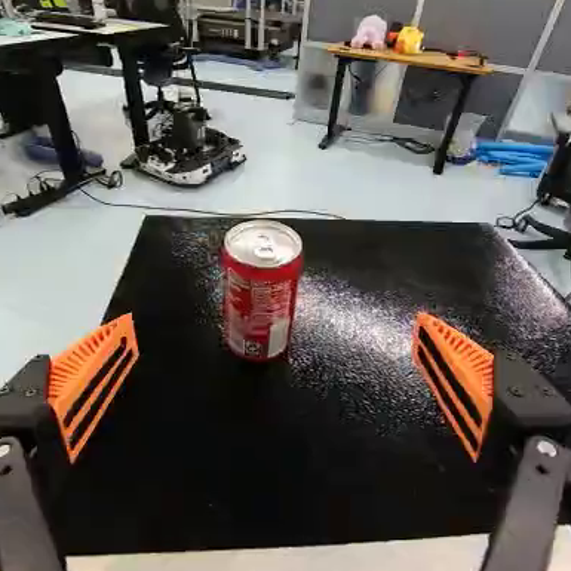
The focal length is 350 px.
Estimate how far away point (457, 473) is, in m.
0.235
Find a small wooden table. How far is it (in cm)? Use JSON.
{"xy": [411, 60], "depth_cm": 225.6}
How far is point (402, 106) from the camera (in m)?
2.890
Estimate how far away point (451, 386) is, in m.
0.142
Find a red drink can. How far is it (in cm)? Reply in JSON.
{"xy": [263, 292], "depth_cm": 25.5}
